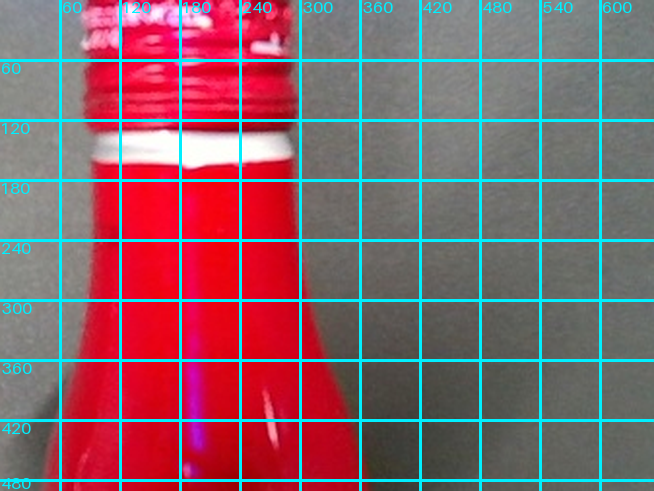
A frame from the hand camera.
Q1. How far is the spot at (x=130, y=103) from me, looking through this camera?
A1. 9.4 centimeters

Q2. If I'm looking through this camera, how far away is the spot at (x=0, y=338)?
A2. 13.2 centimeters

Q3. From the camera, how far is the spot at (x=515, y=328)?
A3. 14.3 centimeters

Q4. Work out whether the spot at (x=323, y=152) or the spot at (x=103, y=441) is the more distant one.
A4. the spot at (x=323, y=152)

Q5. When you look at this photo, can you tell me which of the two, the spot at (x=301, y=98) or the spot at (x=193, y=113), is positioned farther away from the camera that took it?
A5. the spot at (x=301, y=98)

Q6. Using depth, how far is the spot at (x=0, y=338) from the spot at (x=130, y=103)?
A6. 6.2 centimeters

